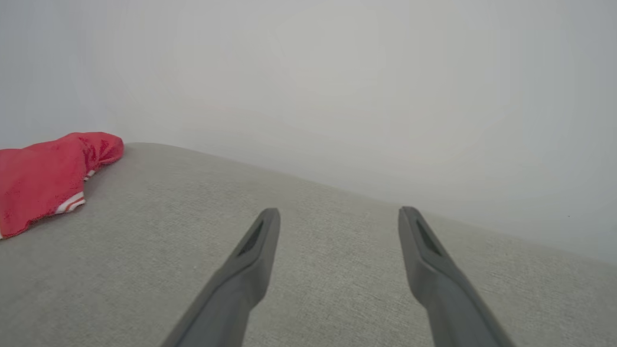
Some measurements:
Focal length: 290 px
range to the point at (28,190) - 0.366 metres
depth of the point at (436,316) - 0.071 metres
farther one between the point at (267,117) and the point at (320,308) - the point at (267,117)
camera-to-point at (359,79) distance - 0.454 metres
measured depth of the point at (130,130) - 0.845 metres
distance the point at (542,235) to the point at (320,308) - 0.424 metres
the point at (542,235) z distance from camera - 0.443 metres
